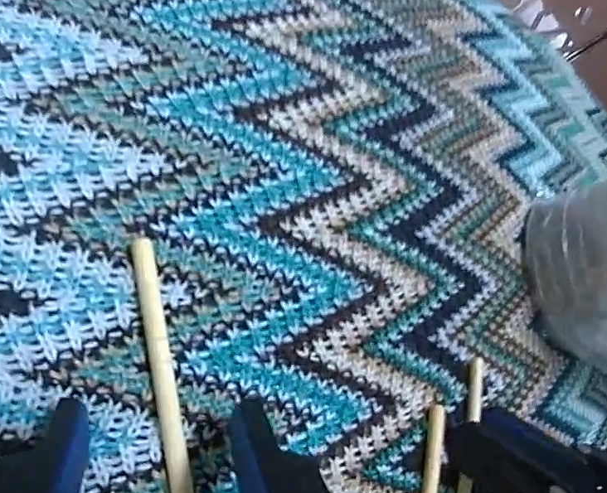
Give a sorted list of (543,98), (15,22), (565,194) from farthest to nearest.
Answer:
(543,98) > (565,194) > (15,22)

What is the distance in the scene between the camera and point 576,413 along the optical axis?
0.240 m

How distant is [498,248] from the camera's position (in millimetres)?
227

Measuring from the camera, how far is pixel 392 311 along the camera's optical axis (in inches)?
6.95

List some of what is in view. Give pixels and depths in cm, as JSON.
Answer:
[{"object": "zigzag knit cloth", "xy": [45, 119], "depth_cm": 12.6}]

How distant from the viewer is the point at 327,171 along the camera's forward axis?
0.177 metres

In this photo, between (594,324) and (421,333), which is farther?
(594,324)

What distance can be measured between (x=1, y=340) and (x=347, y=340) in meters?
0.104

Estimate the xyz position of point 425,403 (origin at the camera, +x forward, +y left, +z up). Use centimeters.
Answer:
(17.5, -4.6, -5.5)

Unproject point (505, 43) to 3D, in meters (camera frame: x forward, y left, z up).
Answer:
(0.302, -0.141, 0.132)

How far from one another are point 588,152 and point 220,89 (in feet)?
1.013

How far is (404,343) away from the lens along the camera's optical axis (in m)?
0.176

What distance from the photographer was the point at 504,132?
0.265 m

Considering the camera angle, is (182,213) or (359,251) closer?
(182,213)

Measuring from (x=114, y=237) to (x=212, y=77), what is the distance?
2.68 inches

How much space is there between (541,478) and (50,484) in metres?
0.156

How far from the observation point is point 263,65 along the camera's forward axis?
176 mm

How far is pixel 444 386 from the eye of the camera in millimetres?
182
